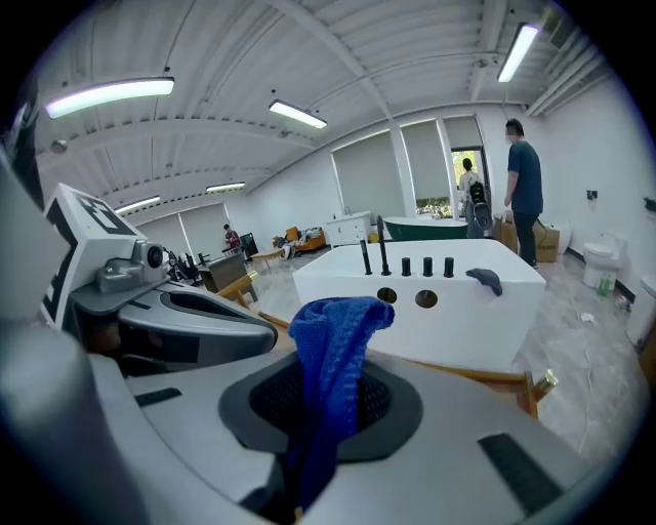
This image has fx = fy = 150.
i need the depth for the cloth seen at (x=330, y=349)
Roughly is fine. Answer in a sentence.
Measured from the camera, the cloth seen at (x=330, y=349) is 8cm away.
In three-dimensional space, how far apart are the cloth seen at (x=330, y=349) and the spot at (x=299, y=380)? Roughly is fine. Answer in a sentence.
The real-world distance between the cloth seen at (x=330, y=349) and the spot at (x=299, y=380) is approximately 3cm.
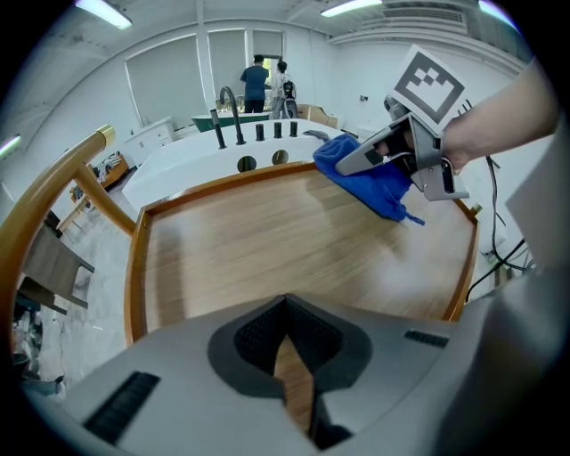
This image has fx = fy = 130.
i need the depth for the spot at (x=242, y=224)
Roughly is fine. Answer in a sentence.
Measured from the camera, the spot at (x=242, y=224) is 15cm away.
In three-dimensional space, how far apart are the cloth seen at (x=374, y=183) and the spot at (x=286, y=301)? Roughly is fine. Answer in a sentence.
The real-world distance between the cloth seen at (x=374, y=183) and the spot at (x=286, y=301) is approximately 18cm.
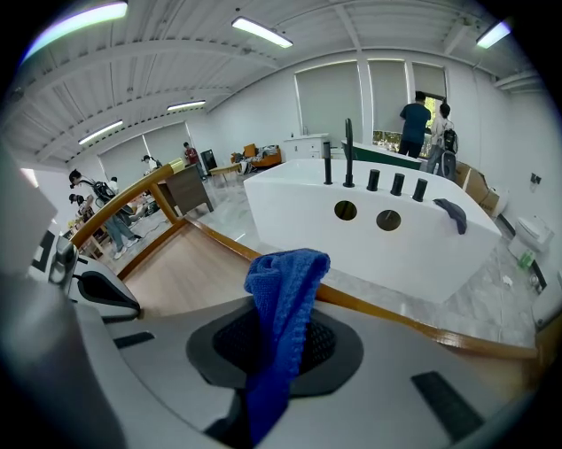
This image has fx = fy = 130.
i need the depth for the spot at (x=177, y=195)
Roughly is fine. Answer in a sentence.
Measured from the camera, the spot at (x=177, y=195) is 152cm away.
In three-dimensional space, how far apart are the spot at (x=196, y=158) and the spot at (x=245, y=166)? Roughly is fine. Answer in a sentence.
The real-world distance between the spot at (x=196, y=158) and the spot at (x=245, y=166) is approximately 229cm.
